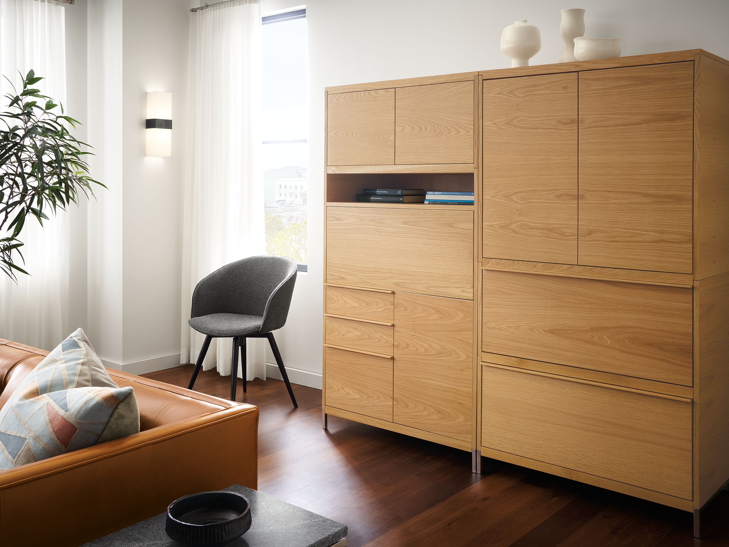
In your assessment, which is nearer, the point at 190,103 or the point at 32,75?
the point at 32,75

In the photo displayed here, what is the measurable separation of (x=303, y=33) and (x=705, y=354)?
10.3 feet

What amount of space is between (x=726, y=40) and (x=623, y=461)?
1.75m

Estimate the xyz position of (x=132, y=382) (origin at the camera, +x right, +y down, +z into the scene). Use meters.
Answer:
(-0.67, 0.32, 1.87)

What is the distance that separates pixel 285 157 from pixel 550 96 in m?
2.22

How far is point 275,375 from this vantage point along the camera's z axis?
4.50 m

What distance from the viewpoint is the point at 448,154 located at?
9.71ft

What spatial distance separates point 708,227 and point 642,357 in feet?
1.77

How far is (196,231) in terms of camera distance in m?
4.60

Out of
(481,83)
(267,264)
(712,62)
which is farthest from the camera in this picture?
(267,264)

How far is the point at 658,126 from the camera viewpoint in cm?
240

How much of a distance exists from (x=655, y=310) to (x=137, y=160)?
3.42m

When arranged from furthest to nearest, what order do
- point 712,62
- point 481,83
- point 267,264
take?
1. point 267,264
2. point 481,83
3. point 712,62

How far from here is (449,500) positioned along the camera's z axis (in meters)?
2.68

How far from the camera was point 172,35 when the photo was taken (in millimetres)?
4594

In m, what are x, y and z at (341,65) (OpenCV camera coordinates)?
(-0.14, -1.28, 4.00)

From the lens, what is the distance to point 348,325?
337cm

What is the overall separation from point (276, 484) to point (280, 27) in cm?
305

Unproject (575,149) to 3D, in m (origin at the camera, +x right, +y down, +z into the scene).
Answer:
(0.83, -0.49, 2.59)

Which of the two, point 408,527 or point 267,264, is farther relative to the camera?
point 267,264

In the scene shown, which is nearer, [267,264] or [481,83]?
[481,83]

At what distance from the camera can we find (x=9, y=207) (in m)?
3.44

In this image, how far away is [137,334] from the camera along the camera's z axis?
453 cm
